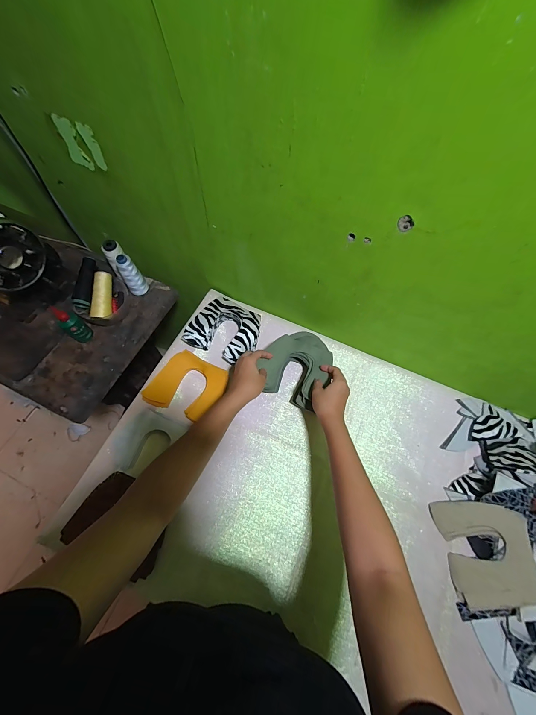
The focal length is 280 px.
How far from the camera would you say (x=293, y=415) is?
1.957ft

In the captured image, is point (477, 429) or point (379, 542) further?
point (477, 429)

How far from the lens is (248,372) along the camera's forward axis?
0.487 metres

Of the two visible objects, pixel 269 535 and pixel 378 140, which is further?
pixel 269 535

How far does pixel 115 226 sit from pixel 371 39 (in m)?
0.709

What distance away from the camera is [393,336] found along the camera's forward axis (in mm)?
565

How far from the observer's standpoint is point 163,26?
1.016ft

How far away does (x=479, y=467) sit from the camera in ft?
1.834

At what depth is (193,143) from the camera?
0.413 meters

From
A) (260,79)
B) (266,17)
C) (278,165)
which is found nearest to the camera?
(266,17)

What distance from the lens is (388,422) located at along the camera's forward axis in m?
0.600

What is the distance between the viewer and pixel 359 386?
62.8cm

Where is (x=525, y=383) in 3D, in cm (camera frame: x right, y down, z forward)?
(48.6, 4.9, 51.9)

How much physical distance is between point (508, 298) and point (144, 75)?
58.8 centimetres

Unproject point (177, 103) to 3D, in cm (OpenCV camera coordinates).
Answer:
(-12.4, -34.8, 37.6)

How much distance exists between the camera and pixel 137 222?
26.15 inches

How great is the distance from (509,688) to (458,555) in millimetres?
176

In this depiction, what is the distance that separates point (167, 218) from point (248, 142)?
29.3 centimetres

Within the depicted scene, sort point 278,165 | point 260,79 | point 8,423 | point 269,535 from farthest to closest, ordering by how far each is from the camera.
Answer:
point 8,423
point 269,535
point 278,165
point 260,79

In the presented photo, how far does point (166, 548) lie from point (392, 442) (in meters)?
0.484

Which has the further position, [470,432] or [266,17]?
[470,432]

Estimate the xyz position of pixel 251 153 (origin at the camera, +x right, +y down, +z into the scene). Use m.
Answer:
(-0.024, -0.285, 0.386)

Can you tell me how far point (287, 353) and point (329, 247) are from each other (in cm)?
22.3
